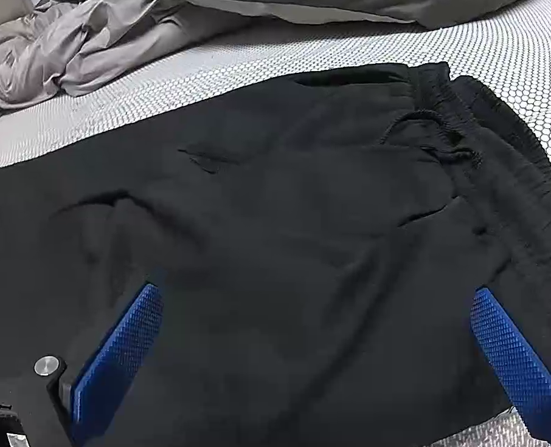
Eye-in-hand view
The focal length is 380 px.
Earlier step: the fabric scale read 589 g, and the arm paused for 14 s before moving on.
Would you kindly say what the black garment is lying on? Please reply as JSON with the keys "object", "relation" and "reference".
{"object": "black garment", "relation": "on", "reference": "white mesh-textured surface"}
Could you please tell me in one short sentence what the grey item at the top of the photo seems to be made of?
It seems to be made of soft, wrinkled fabric.
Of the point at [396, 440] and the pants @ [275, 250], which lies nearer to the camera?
The point at [396, 440]
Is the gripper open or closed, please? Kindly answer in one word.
Open
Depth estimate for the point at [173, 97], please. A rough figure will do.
~0.55 m
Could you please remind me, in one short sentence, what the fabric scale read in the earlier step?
The fabric scale read 589 g.
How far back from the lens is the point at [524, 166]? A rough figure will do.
~0.17 m
